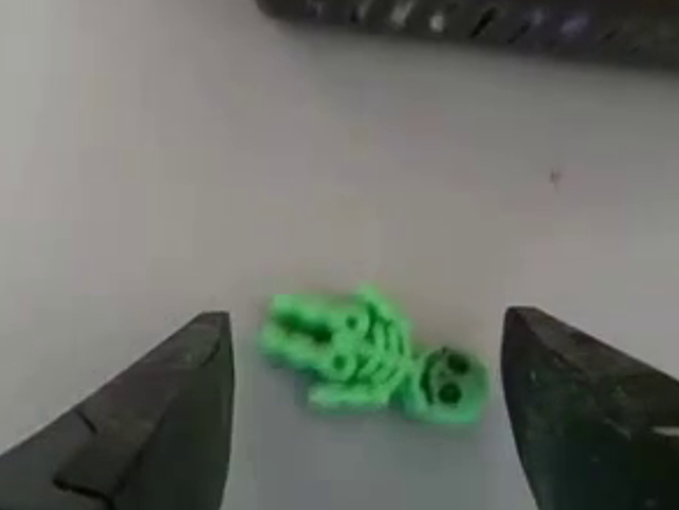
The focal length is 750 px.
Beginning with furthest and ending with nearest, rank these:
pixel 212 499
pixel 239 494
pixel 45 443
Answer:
pixel 239 494, pixel 212 499, pixel 45 443

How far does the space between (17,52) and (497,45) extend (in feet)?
0.280

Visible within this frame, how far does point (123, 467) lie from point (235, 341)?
0.059 m

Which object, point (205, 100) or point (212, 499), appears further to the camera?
point (205, 100)

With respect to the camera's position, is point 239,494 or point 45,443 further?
point 239,494

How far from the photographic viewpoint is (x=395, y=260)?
13.0 cm

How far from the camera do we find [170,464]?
0.239 feet

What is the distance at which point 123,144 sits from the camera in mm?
126

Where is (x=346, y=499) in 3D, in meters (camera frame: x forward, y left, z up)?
(0.119, -0.001, -0.038)

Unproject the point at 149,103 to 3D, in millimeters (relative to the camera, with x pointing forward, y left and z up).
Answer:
(129, 33, 26)

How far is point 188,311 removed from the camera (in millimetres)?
122

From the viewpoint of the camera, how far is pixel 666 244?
140mm

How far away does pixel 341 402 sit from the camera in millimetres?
118

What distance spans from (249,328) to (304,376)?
12 mm

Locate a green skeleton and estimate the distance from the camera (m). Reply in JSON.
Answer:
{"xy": [374, 362], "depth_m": 0.118}

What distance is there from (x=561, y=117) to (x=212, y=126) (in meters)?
0.065

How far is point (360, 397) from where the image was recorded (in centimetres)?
11.8

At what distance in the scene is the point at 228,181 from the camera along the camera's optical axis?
128mm
